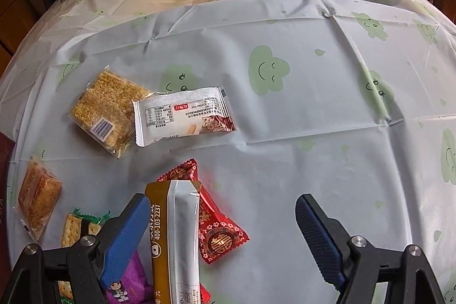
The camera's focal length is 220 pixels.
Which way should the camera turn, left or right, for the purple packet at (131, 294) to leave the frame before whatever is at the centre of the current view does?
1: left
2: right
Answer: 2: right
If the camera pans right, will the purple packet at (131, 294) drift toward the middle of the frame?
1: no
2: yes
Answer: 1: no
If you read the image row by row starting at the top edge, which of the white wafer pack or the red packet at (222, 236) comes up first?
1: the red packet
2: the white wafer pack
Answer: 2: the white wafer pack
